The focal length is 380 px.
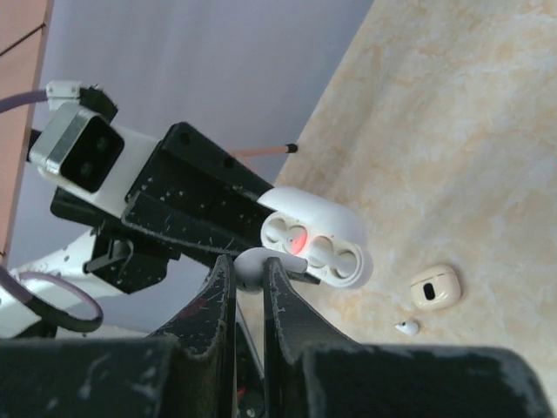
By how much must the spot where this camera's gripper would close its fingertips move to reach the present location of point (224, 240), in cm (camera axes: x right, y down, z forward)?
(-2.3, -0.2, 7.6)

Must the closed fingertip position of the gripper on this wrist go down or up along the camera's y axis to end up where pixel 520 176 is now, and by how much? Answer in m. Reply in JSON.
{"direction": "up", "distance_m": 0.055}

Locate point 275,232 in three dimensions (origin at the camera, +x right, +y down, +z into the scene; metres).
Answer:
(-0.002, 0.013, 0.206)

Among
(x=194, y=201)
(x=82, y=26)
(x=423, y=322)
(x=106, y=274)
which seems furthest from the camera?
(x=82, y=26)

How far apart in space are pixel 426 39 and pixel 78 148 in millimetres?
529

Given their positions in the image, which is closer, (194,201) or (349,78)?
(194,201)

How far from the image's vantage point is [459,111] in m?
0.478

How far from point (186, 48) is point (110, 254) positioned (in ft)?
1.436

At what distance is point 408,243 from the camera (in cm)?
48.3

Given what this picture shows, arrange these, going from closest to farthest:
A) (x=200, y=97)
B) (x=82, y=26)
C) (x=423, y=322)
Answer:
(x=423, y=322), (x=82, y=26), (x=200, y=97)

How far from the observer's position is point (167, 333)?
74mm

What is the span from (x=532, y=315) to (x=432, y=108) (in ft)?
0.941

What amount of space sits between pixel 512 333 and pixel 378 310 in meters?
0.162

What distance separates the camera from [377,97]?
615 millimetres

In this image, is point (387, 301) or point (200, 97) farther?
point (200, 97)

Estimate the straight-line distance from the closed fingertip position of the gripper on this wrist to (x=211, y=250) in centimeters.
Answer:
8.2

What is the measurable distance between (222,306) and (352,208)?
51.3 cm

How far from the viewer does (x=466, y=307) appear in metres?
0.399

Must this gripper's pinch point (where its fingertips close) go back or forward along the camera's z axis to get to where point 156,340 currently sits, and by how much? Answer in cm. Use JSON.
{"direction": "back", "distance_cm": 11.5}

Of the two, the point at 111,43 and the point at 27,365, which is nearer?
the point at 27,365

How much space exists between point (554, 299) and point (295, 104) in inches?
21.97

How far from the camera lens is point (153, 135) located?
69.4cm

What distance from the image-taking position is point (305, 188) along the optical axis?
0.709 meters

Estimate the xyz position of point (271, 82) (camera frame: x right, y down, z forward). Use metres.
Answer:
(-0.013, -0.245, 0.730)

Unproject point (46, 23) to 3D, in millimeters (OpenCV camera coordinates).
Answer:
(-266, -212, 418)

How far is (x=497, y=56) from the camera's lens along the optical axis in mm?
455

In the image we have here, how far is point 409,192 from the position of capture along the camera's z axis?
1.658 feet
